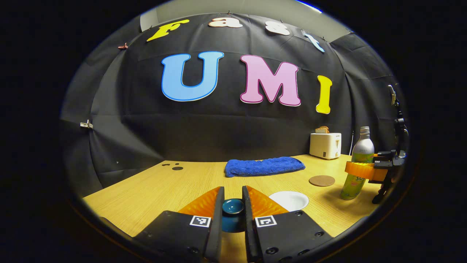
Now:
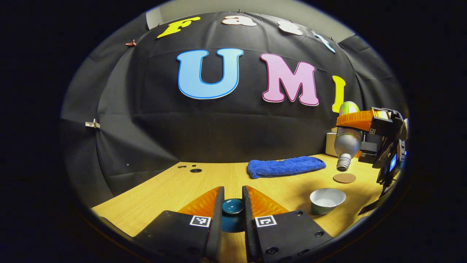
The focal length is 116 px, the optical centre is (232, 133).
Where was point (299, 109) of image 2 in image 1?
[279, 109]
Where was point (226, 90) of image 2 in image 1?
[205, 92]
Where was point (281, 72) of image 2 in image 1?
[261, 73]
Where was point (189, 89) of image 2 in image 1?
[171, 92]
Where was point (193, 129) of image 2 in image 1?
[175, 130]
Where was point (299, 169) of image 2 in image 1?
[275, 169]
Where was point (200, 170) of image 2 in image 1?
[182, 168]
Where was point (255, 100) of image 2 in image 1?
[233, 102]
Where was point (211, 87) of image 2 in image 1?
[191, 89]
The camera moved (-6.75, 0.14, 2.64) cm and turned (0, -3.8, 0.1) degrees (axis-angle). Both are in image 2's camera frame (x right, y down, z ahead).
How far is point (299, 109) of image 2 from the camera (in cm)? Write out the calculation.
Same point in image 1: (279, 109)
Lens distortion: too large to triangulate
Estimated depth ≈ 55.1 cm
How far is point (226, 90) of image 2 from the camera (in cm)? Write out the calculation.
Same point in image 1: (205, 92)
Lens distortion: too large to triangulate
Estimated depth ≈ 49.4 cm
